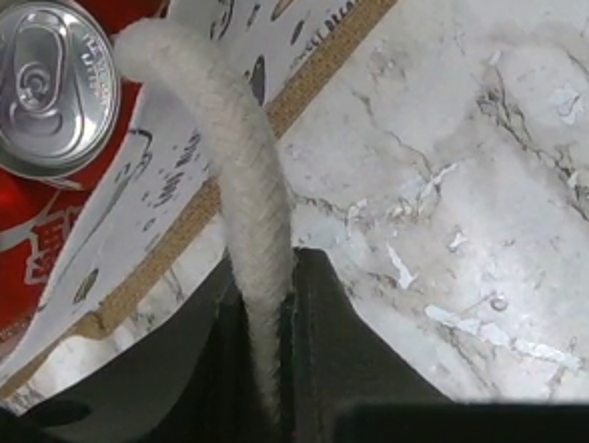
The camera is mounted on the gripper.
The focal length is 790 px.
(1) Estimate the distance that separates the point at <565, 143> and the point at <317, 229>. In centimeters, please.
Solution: Best guess: 10cm.
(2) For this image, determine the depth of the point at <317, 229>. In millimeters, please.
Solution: It's roughly 329mm from the lens.
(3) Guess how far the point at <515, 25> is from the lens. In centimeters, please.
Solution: Somewhere near 29cm.
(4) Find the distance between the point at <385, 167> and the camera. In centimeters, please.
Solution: Maybe 32cm.
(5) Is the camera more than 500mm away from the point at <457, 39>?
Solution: no
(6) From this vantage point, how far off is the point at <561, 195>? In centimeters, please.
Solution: 30cm from the camera.
